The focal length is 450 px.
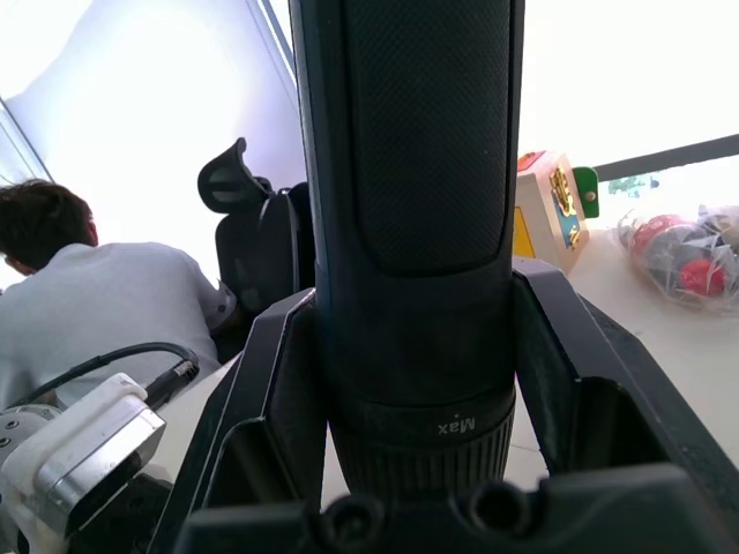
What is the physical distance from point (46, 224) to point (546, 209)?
42.61 inches

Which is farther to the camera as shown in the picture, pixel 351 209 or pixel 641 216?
pixel 641 216

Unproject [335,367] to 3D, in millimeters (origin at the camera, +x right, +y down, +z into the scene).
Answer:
(-6, 16, 78)

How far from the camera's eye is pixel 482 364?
7.8 cm

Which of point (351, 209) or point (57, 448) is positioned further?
point (57, 448)

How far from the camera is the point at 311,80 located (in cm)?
6.3

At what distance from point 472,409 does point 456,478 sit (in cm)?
1.4

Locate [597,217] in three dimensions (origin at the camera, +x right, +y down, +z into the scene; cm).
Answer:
(33.5, -8.2, 66.4)

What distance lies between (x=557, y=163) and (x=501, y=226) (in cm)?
55.3

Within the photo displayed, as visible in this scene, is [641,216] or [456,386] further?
[641,216]

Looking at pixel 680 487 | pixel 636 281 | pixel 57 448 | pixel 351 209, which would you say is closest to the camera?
pixel 680 487

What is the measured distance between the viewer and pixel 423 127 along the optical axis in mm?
62

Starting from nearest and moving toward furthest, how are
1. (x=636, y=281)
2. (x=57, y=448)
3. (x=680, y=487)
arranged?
(x=680, y=487) < (x=57, y=448) < (x=636, y=281)

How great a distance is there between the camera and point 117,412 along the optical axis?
0.13m

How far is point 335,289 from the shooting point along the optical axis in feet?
0.24

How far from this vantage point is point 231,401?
0.06 m

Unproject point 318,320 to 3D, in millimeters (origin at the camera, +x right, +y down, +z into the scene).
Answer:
(-9, 8, 81)

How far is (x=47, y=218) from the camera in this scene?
1.03m

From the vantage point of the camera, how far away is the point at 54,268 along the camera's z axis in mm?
953

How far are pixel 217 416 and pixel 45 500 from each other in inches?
4.54

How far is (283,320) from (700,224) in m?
0.47

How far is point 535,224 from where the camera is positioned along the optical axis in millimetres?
525
